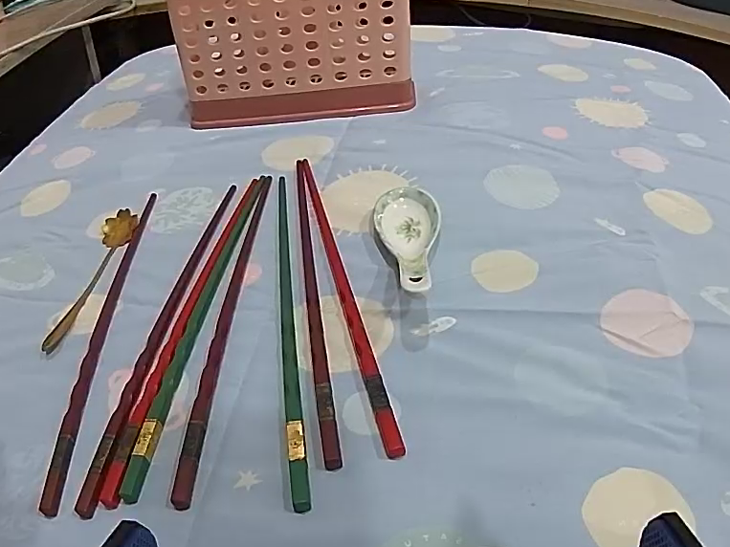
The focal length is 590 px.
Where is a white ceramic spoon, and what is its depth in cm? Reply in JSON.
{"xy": [410, 236], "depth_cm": 32.6}
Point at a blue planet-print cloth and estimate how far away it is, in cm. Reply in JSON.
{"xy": [590, 389], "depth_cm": 25.4}
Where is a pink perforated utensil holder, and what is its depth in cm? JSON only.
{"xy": [294, 26], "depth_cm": 38.1}
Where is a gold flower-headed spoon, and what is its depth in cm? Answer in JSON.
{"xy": [90, 284], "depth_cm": 31.8}
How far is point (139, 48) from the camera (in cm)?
81.8
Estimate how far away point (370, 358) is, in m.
0.267
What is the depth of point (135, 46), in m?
0.807
